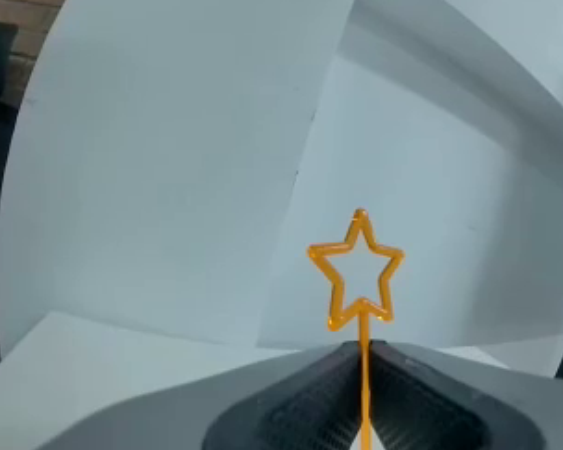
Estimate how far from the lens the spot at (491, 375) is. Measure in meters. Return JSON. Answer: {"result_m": 0.061}
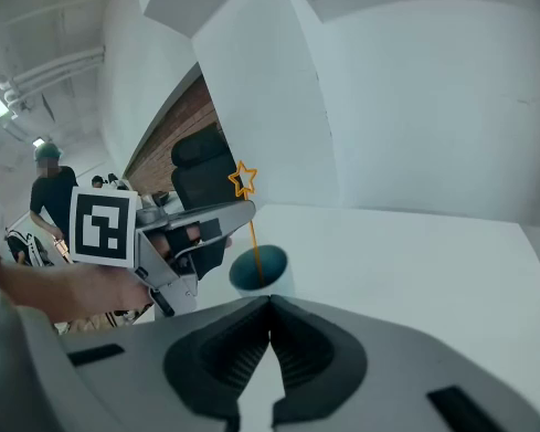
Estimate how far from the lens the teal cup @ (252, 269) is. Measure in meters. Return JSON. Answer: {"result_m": 0.228}
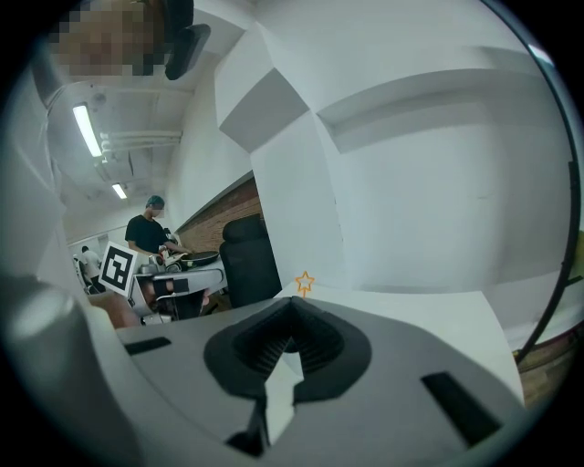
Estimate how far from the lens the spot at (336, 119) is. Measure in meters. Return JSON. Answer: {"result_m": 0.488}
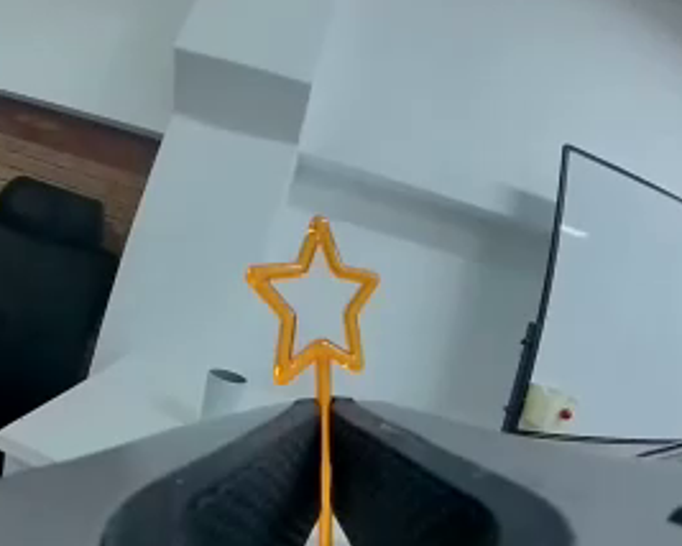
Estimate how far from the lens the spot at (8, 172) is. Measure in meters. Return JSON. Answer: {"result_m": 1.081}
